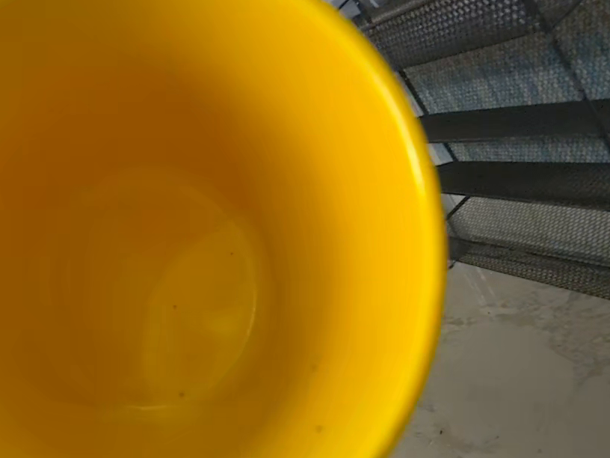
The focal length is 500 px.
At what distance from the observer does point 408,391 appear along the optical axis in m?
0.07

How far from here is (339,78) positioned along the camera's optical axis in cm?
7.3

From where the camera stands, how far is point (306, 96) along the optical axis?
77mm

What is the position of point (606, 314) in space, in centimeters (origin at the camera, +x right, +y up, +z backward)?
(29.5, -8.5, -63.4)

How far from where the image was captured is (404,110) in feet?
0.23

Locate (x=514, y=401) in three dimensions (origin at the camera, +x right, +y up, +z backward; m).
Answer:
(0.199, -0.165, -0.591)

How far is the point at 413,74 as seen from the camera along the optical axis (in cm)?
74.8

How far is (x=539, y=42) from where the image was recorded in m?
0.60

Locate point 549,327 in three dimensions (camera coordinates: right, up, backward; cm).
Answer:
(25.3, -10.3, -65.5)

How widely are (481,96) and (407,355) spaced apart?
67.7 cm

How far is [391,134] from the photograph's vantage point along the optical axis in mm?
72

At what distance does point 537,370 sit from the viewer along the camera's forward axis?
0.61 metres

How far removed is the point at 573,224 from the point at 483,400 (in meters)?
0.22

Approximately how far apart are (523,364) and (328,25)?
0.62m

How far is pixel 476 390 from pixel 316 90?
1.982 ft

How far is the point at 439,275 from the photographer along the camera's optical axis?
0.07 m

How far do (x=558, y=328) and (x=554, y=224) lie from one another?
0.399ft
